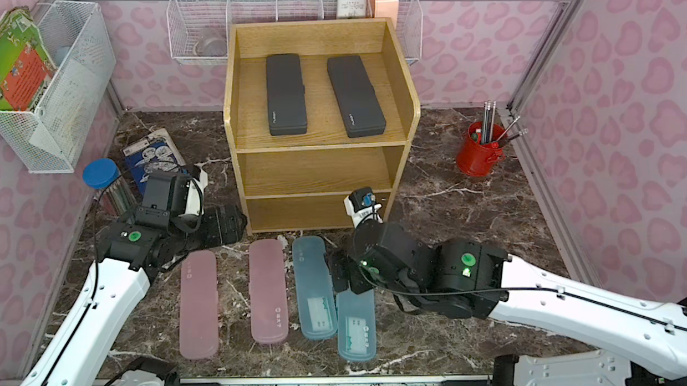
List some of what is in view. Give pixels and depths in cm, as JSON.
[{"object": "white mesh side basket", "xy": [50, 137], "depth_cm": 73.6}, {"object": "blue-lid pencil tube", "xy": [113, 196], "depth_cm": 87.5}, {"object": "red pen holder cup", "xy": [480, 150], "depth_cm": 102.7}, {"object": "green red book", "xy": [12, 68], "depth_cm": 73.3}]
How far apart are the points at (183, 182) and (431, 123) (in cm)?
81.4
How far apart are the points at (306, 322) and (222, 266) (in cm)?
22.5
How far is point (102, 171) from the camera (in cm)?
84.8
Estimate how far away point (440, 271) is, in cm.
48.7
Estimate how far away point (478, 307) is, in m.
0.468
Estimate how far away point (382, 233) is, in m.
0.497
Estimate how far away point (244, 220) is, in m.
0.765
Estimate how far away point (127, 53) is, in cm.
113.4
